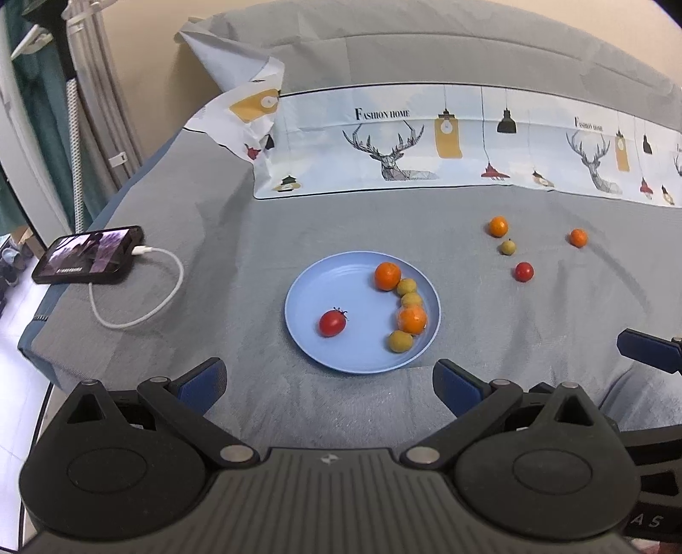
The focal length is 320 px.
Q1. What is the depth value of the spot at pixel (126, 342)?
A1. 0.234 metres

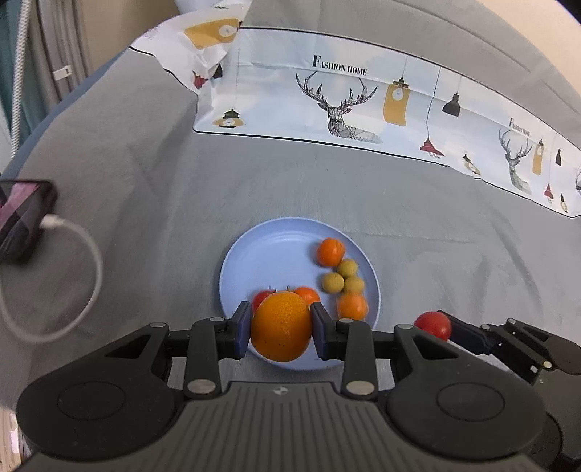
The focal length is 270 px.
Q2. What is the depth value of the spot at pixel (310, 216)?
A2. 0.399 metres

